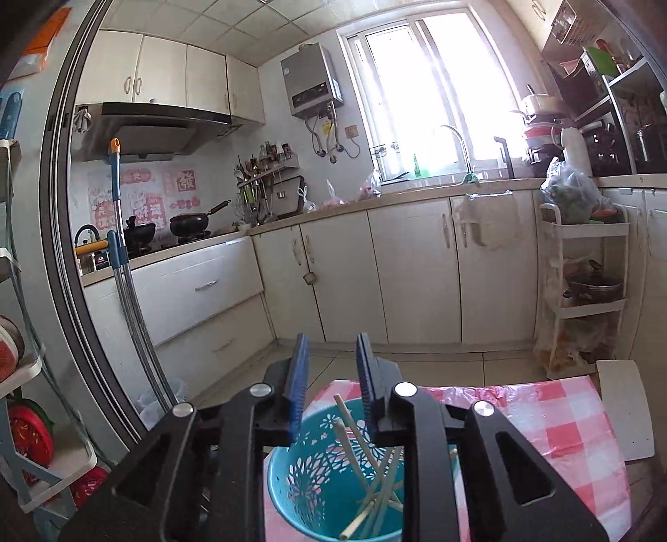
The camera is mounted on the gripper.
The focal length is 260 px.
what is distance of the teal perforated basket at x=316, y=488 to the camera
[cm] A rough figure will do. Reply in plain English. In camera coordinates, the teal perforated basket at x=316, y=488 has a depth of 17cm.
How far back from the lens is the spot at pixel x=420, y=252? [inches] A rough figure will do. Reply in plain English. Seen from the camera, the spot at pixel x=420, y=252 lies at a depth of 41in.
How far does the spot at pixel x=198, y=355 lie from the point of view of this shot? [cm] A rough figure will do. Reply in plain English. The spot at pixel x=198, y=355 sits 108cm from the camera.
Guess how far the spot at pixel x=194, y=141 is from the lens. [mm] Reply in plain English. Along the camera's viewing axis, the spot at pixel x=194, y=141 is 1399mm out.
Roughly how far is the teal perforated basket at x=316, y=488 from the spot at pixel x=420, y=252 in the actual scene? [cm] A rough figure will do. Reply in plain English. The direct distance between the teal perforated basket at x=316, y=488 and the spot at pixel x=420, y=252 works out to 100cm.
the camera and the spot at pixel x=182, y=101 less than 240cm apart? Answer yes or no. yes
